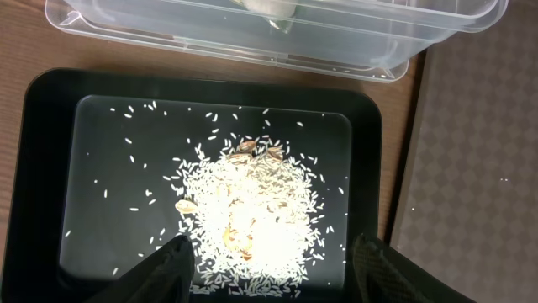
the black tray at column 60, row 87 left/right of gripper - left
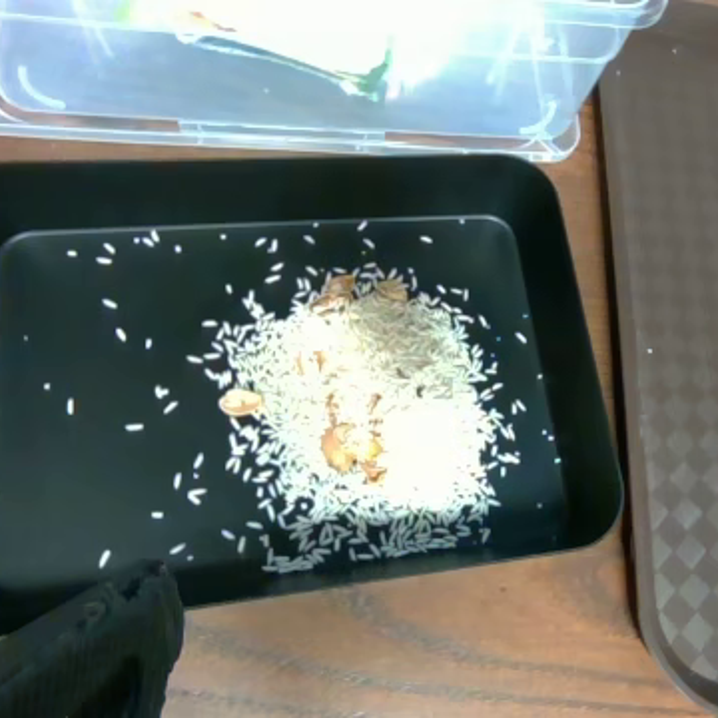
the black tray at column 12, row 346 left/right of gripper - left
